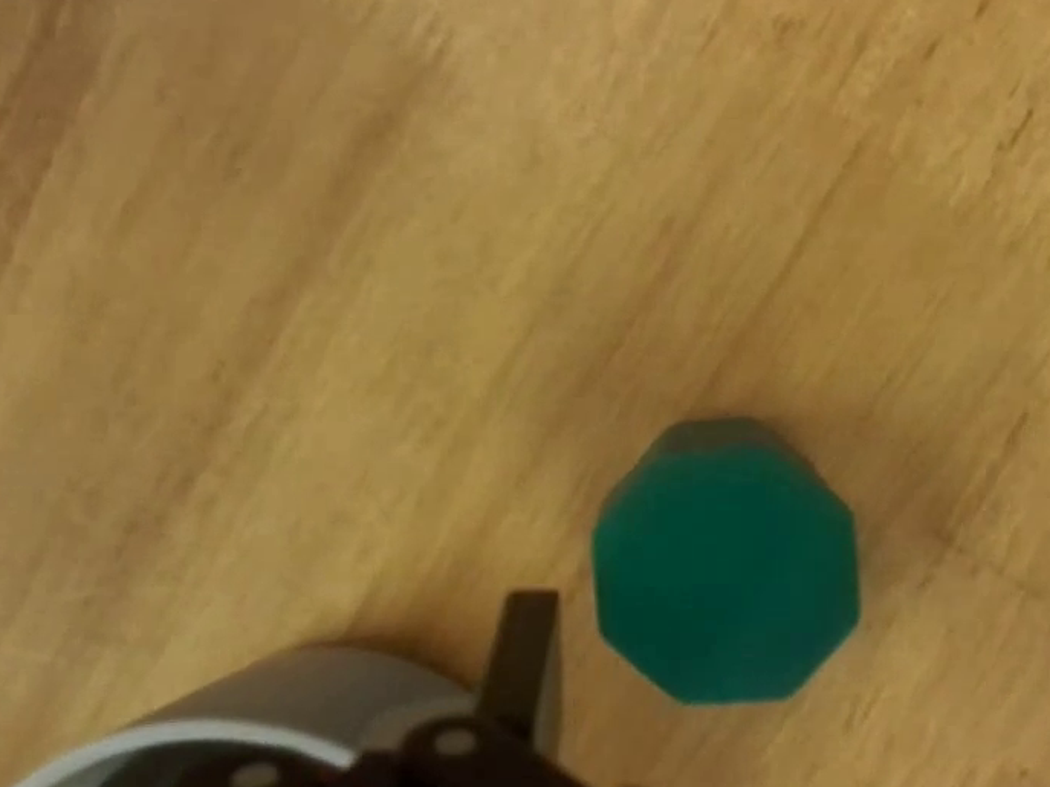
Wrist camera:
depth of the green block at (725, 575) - 6.1 inches.
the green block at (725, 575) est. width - 1.5 inches.
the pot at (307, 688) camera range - 6.7 inches.
